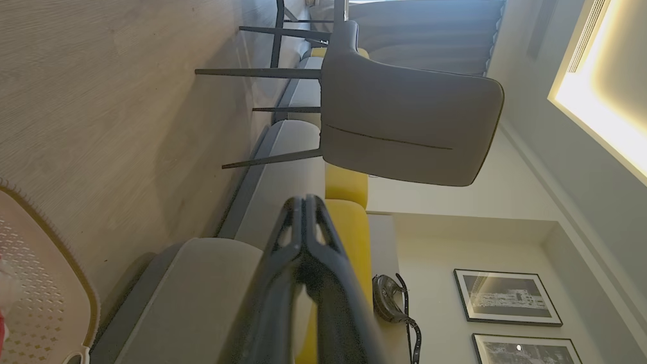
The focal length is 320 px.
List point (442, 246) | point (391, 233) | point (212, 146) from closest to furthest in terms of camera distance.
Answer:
point (212, 146) → point (391, 233) → point (442, 246)

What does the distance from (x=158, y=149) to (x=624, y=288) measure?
3016 mm

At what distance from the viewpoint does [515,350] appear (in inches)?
89.33

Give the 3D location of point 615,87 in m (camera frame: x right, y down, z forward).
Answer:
(2.209, -0.712, 2.337)

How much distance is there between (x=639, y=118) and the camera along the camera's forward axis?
2140 mm

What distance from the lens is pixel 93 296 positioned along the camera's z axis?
1.422 feet

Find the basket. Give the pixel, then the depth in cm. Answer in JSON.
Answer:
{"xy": [60, 277], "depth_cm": 41.2}

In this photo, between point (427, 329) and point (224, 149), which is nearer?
point (224, 149)

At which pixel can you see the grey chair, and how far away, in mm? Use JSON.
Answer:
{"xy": [409, 123], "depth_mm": 990}

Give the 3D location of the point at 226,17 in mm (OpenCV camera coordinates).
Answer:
(-400, -680, 1237)

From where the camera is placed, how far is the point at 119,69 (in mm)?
672

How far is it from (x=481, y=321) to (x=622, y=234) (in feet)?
4.000

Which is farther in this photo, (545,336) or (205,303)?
(545,336)

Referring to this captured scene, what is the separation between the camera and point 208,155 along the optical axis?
1137 mm

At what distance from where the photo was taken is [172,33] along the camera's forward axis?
2.845 ft

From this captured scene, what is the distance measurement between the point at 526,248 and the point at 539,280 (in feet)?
1.048

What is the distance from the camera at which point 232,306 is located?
2.087 feet

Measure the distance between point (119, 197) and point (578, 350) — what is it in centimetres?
298.7

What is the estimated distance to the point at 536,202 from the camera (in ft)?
9.315
